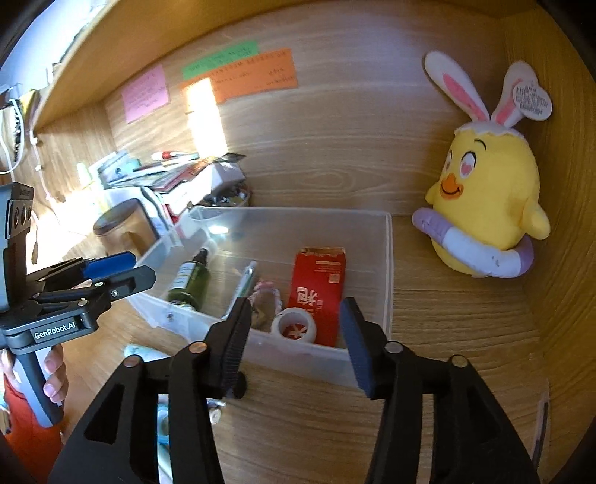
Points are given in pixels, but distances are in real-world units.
Input: How far is the spot at pixel (283, 353) from the spot at pixel (270, 65)?
Output: 35.0cm.
Input: Depth-wise, how much farther is the spot at pixel (154, 330) than the spot at pixel (304, 365)?
Output: 8.2cm.
Input: So how far is the spot at pixel (281, 296) from the spot at pixel (253, 429)?
Output: 14.7cm.
Input: Judging by depth only, is the spot at pixel (285, 210) nearer to the viewer than the spot at pixel (283, 353)? Yes or no?
Output: No.
Input: How far is it from the spot at pixel (154, 330) over to the spot at pixel (285, 210)?
Output: 22.1cm.
Input: what depth is the spot at pixel (253, 429) at
Output: 14.1cm.
